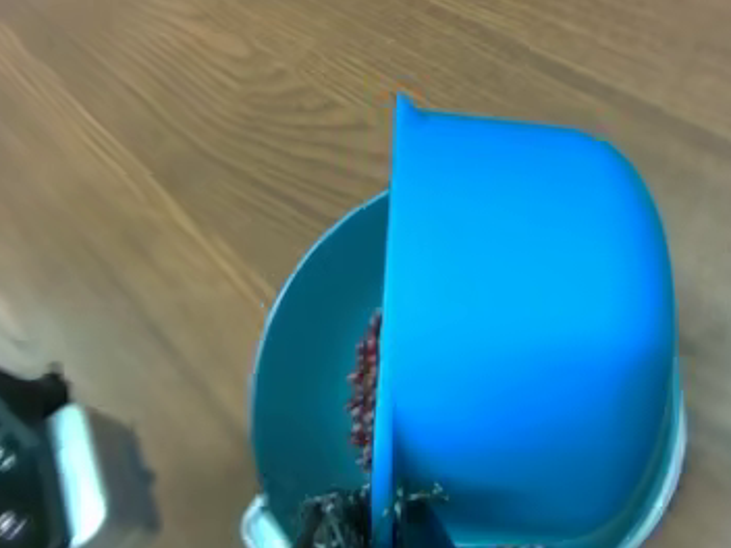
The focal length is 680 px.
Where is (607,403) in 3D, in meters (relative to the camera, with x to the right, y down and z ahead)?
(0.036, 0.019, 0.099)

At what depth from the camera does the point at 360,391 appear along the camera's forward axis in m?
0.320

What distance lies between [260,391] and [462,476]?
199mm

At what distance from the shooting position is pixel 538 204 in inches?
4.18

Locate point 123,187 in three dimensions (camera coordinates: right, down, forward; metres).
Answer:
(-0.191, -0.068, 0.540)

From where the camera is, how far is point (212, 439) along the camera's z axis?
419mm

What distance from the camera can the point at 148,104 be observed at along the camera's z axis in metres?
0.557

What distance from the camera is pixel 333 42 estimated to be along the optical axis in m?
0.478

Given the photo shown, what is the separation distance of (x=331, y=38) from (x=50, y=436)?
0.370 m

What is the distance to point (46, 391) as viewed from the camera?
19.1cm

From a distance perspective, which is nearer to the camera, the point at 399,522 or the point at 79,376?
the point at 399,522

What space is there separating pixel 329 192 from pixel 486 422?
0.349m

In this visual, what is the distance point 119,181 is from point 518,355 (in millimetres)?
506

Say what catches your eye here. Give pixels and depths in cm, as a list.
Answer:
- scoop [522,304]: 9.8 cm

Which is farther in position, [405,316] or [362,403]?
[362,403]

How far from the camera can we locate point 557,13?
0.395 meters

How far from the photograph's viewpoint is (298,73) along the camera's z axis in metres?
0.484

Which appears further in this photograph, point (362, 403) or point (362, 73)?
point (362, 73)
